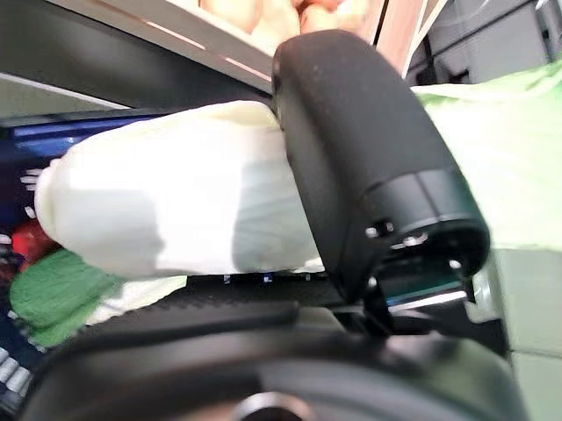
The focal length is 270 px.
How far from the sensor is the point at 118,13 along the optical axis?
0.780ft

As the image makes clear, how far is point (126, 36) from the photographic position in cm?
26.7

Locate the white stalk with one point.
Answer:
(176, 215)

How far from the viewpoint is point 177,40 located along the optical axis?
269 mm

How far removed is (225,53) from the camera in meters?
0.282

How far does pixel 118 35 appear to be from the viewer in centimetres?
26.4

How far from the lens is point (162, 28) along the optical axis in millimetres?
253
